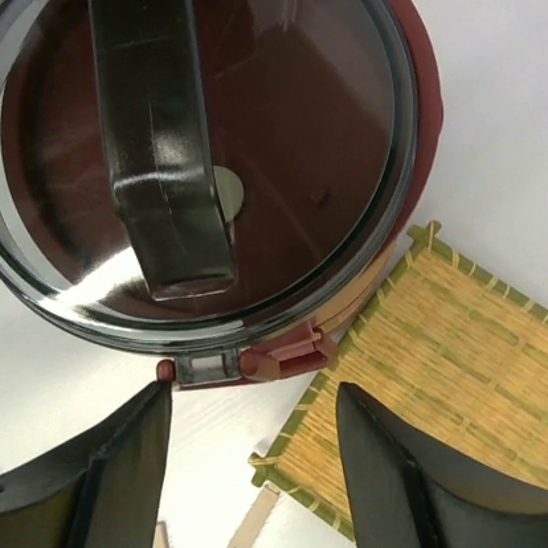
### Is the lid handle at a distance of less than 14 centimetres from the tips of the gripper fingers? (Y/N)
Y

